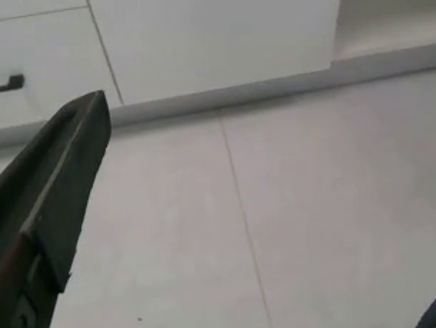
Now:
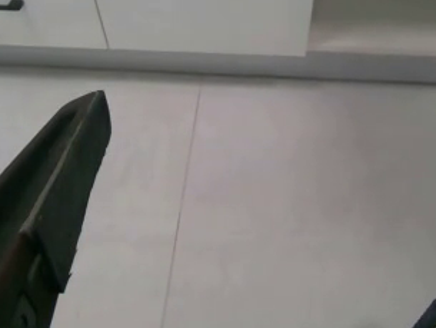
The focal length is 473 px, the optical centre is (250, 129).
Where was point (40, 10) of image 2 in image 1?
[44, 82]
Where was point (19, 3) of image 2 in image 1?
[19, 80]
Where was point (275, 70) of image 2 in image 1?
[292, 88]
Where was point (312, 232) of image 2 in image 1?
[392, 245]
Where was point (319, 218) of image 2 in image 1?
[393, 229]
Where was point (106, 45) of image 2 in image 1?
[120, 102]
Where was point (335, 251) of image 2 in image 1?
[422, 258]
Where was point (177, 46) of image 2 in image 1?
[198, 87]
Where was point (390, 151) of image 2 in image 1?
[431, 142]
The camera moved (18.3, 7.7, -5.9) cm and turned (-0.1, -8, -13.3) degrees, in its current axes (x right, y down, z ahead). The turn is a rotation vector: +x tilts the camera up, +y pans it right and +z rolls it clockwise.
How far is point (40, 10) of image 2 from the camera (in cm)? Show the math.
Match in image 1: (44, 82)
Lens distortion: small
Corrected for the turn = (44, 82) rotated by (0.1, 8, 13.3) degrees = (133, 47)
Shift in x = 133 - 40 = 93 px
Pixels from centre = 133 - 250 = -117 px
Depth = (focal length · move right - pixels from centre · move ahead) / shift = (473 · 18.3 - (-117) · (-5.9)) / 93 = (8655.9 - 690.3) / 93 = 7965.6 / 93 = 85.7 cm
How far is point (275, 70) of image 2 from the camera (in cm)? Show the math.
Match in image 1: (292, 88)
Lens distortion: small
Corrected for the turn = (292, 88) rotated by (0.1, 8, 13.3) degrees = (368, 105)
Shift in x = 368 - 275 = 93 px
Pixels from centre = 368 - 250 = 118 px
Depth = (focal length · move right - pixels from centre · move ahead) / shift = (473 · 18.3 - 118 · (-5.9)) / 93 = (8655.9 - (-696.2)) / 93 = 9352.1 / 93 = 100.6 cm
